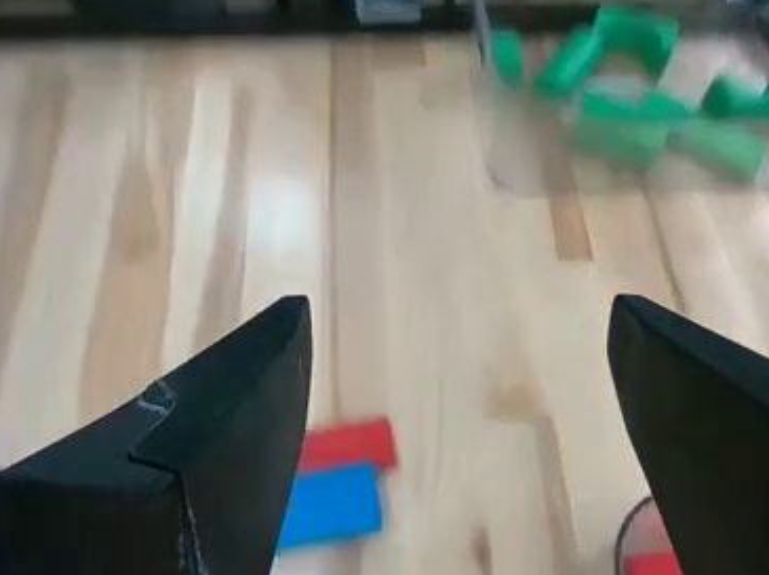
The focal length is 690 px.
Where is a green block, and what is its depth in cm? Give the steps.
Location: (717, 144)
Opposite edges: (678, 126), (761, 163)
Span in pixels = √((761 − 678)² + (163 − 126)²) = 91 px
True span ≈ 6.3 cm
Distance = focal length × true span ÷ span in pixels = 690 × 6.3 ÷ 91 = 47.8 cm
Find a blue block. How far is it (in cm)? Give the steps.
Location: (333, 512)
Opposite edges: (322, 472), (333, 540)
Span in pixels = √((333 − 322)² + (540 − 472)²) = 69 px
True span ≈ 3.1 cm
Distance = focal length × true span ÷ span in pixels = 690 × 3.1 ÷ 69 = 31.0 cm
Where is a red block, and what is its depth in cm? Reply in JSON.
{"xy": [361, 441], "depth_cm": 35.3}
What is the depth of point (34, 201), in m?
0.441
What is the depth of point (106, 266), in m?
0.418
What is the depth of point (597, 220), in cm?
45.3
